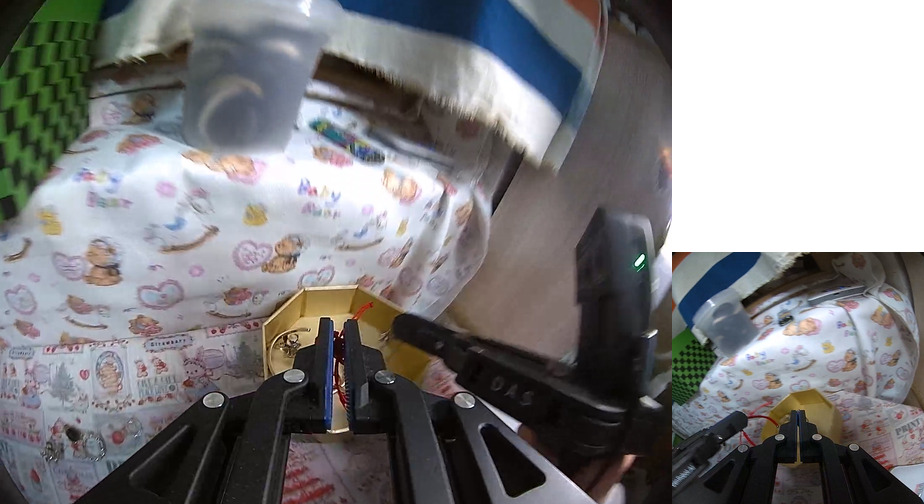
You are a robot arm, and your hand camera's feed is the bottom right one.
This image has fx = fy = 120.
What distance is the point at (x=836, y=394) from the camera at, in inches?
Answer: roughly 8.5 in
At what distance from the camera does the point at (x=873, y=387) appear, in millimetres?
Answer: roughly 170 mm
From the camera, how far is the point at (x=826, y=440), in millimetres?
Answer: roughly 72 mm
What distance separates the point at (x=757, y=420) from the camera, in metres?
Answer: roughly 0.248 m
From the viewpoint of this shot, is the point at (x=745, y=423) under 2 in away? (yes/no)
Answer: no
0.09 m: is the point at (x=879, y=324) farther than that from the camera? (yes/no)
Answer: yes
